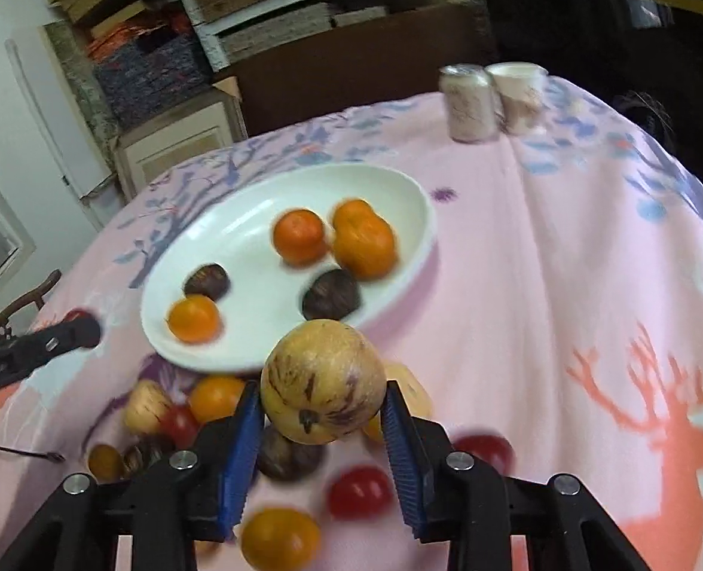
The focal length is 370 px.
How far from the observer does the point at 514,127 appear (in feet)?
1.300

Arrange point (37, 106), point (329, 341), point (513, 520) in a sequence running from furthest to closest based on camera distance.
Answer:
point (37, 106) → point (329, 341) → point (513, 520)

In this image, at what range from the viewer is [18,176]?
35.17 inches

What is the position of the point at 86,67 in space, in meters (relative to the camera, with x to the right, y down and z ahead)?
(-1.140, -0.988, 1.097)

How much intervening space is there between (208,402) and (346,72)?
113.5cm

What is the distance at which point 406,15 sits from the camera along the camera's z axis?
898mm

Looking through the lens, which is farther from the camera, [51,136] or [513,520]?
[51,136]

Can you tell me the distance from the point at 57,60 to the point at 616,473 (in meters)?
1.876

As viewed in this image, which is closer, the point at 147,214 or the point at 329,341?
the point at 329,341

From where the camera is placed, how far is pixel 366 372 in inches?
4.20

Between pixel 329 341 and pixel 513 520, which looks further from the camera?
pixel 329 341

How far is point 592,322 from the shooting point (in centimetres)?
18.7

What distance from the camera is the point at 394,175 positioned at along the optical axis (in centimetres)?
32.4

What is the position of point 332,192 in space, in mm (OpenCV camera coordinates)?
(-19, -95, 370)

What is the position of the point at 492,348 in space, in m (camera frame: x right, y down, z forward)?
(0.084, 0.037, 0.207)

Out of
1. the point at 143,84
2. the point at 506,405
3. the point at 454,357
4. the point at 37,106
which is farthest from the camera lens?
the point at 143,84

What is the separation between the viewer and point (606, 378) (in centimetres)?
16.0

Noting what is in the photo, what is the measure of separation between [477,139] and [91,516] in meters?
0.470

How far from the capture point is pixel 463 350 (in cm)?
21.2

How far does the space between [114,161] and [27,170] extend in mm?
425

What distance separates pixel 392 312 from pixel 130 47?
1607mm

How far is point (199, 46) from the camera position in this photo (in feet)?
3.574

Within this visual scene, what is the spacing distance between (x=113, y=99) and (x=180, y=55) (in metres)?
0.422
